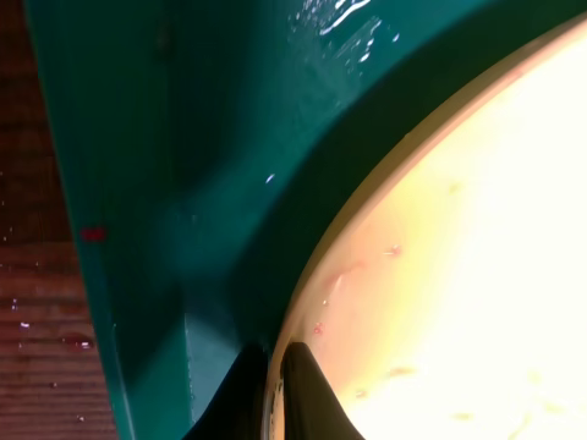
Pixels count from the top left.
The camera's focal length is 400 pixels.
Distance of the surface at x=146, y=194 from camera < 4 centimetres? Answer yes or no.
No
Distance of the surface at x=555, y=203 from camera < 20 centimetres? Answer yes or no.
Yes
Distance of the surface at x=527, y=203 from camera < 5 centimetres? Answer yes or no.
No
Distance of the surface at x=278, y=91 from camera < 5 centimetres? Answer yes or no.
No
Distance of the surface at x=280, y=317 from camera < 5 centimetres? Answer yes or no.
No
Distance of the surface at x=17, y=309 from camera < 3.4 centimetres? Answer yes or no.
No
